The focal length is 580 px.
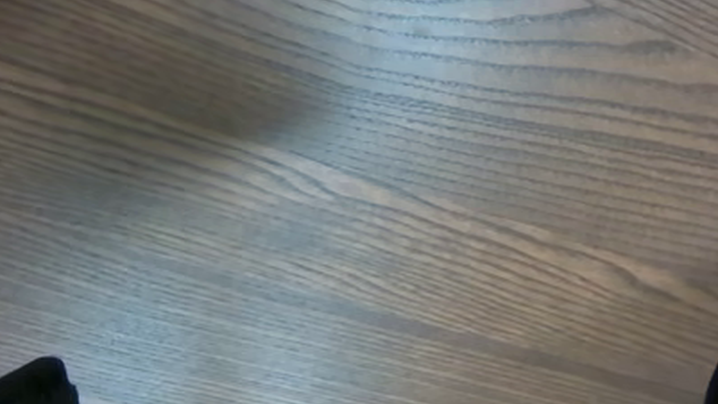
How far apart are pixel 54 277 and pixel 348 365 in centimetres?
16.2

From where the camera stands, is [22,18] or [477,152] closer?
[22,18]

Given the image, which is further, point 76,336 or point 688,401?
point 688,401

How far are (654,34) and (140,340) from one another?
1.027 ft

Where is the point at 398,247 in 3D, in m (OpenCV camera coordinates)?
(0.021, 0.024, 0.315)

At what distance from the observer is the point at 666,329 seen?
368 mm

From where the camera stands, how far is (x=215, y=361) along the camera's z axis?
319 millimetres

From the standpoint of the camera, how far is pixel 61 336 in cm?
29.9

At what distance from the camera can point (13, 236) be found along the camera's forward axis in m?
0.277

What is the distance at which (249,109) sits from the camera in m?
0.276

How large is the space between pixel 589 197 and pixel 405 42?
0.139 m

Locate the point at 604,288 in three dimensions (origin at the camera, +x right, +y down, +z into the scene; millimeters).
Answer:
(147, 52, 348)

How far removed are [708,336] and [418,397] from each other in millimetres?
195

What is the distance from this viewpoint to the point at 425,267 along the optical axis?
0.322 metres

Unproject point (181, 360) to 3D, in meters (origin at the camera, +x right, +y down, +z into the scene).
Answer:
(-0.096, 0.085, 0.315)

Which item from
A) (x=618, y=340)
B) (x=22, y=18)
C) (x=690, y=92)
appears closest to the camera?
(x=22, y=18)

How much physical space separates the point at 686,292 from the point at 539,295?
99 millimetres

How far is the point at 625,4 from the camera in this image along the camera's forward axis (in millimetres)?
291

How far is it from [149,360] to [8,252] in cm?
8.9

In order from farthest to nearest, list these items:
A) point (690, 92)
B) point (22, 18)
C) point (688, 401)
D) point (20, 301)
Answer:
point (688, 401) > point (690, 92) > point (20, 301) > point (22, 18)

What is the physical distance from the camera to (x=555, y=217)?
0.326 m

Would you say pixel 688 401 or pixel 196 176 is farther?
pixel 688 401

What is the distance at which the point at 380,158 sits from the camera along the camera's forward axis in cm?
29.5
